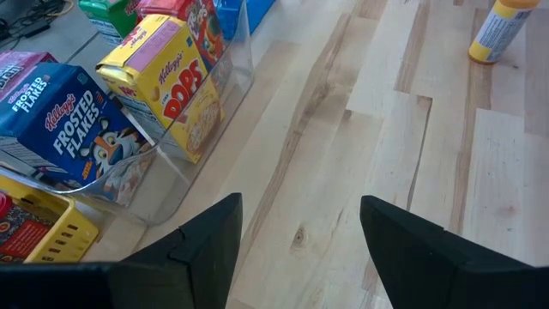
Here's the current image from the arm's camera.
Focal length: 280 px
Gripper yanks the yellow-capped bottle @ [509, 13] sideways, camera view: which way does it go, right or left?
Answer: left
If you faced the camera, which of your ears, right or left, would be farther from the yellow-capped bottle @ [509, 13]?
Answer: right
